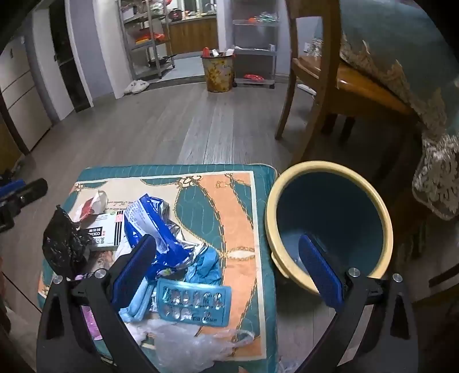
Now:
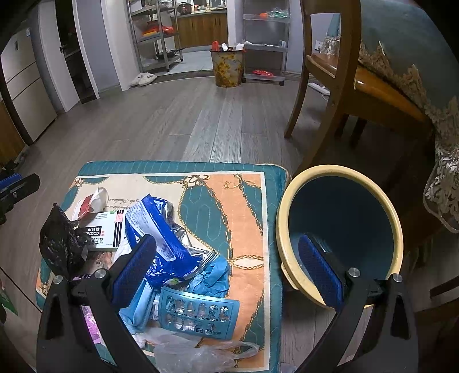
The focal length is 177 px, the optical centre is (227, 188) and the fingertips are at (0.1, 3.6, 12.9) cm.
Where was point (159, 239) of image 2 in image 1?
[155, 234]
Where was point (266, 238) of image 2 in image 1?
[257, 231]
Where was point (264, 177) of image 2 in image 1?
[253, 176]
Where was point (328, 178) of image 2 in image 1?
[316, 174]
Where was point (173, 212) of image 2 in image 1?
[169, 211]
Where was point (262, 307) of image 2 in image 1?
[255, 296]
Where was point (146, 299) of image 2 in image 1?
[143, 290]
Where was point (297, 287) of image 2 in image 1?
[288, 275]
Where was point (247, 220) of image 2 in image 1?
[238, 216]
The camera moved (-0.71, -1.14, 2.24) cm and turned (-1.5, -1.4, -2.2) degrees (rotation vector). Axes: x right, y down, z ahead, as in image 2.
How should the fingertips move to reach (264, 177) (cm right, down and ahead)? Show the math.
Same point in image 1: (253, 176)
Lens distortion: small
With the camera's turn undone = (253, 176) rotated by (1.5, 1.4, 2.2) degrees = (258, 172)
Disparity in x = 258 − 264 = -6 px, too small to triangulate
Estimated depth ≈ 31.5 cm
Right of the camera = (x − centre x) × depth ÷ focal length = (264 − 227) × 31.5 ÷ 177 = 6.6 cm
Down from the camera = (y − centre y) × depth ÷ focal length = (177 − 188) × 31.5 ÷ 177 = -2.0 cm
Offset = (right, down, depth) − fingertips = (6.6, -2.0, 31.5) − (0.1, 3.6, 12.9) = (6.5, -5.6, 18.6) cm
If I closed now, would that point be between the fingertips? no
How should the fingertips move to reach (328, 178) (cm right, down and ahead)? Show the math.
Same point in image 1: (316, 174)
Lens distortion: too large to triangulate
Estimated depth ≈ 29.6 cm
Right of the camera ≈ 19.1 cm
Down from the camera ≈ -1.8 cm
Offset = (right, down, depth) − fingertips = (19.1, -1.8, 29.6) − (0.1, 3.6, 12.9) = (19.0, -5.4, 16.7) cm
If I closed now, would that point be between the fingertips? no
